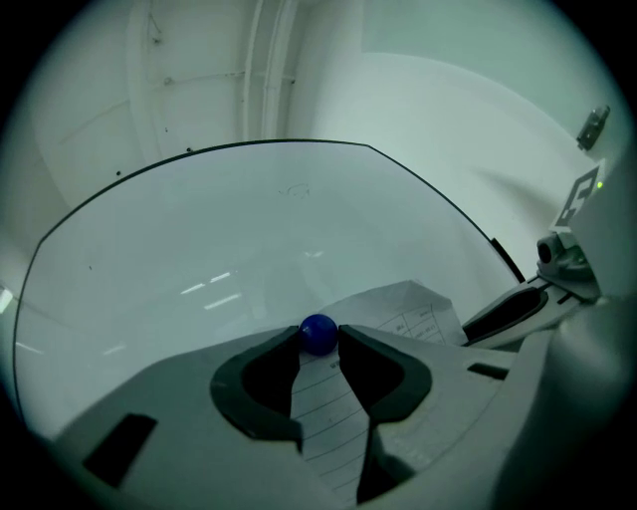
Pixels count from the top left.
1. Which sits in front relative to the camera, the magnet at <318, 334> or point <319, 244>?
The magnet at <318, 334>.
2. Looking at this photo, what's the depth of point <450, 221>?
About 0.288 m.
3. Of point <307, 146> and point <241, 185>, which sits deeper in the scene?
Point <307, 146>.
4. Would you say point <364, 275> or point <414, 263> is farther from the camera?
Point <414, 263>.
